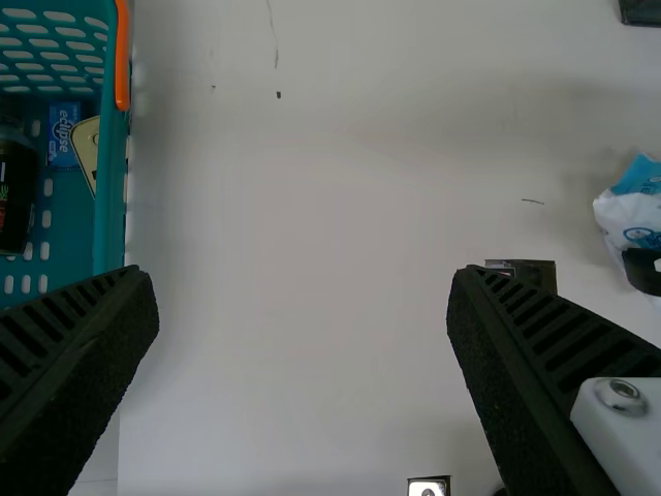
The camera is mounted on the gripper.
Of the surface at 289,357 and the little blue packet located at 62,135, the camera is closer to the surface at 289,357.
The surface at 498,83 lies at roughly 391mm from the camera.
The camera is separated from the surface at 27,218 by 439mm.
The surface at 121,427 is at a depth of 315mm.
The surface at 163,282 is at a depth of 333mm.
